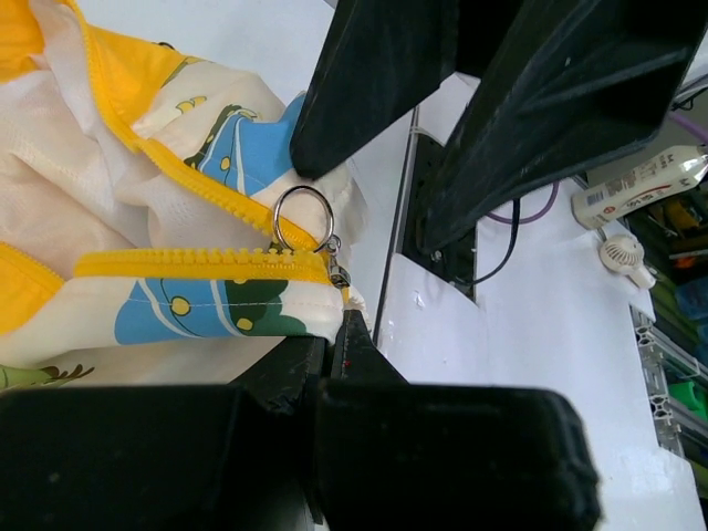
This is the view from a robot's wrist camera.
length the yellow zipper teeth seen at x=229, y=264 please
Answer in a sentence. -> Measured end to end, the yellow zipper teeth seen at x=229, y=264 is approximately 7.4 cm.
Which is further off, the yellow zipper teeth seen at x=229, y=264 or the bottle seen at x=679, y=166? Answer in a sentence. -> When the yellow zipper teeth seen at x=229, y=264 and the bottle seen at x=679, y=166 are compared by camera distance, the farther is the bottle.
